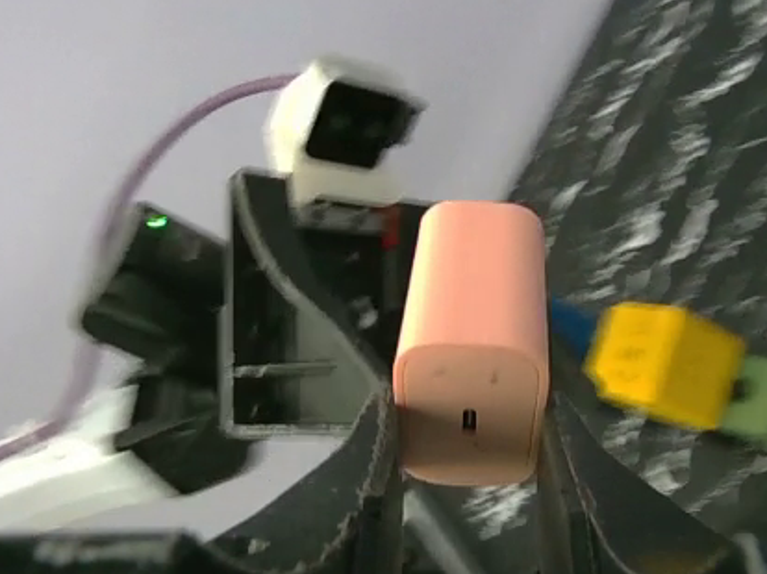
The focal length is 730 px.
> What would you say the width of the yellow square socket block is? Tell me briefly.
Best guess: 8.7 centimetres.
> What's the depth of the yellow square socket block in this frame? Answer in a sentence.
I'd say 41.6 centimetres.
